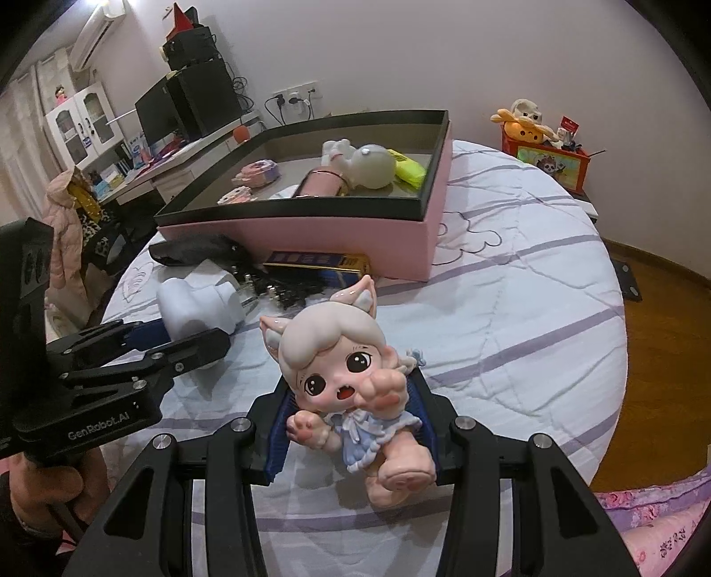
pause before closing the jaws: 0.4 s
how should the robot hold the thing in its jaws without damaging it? grip it gently around the body and avoid squeezing the thin ears.
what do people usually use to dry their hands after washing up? a towel
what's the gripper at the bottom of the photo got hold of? a small doll figurine
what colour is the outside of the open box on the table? it's pink with a dark rim.
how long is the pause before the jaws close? 0.4 seconds
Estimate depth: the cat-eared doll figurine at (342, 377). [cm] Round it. 8
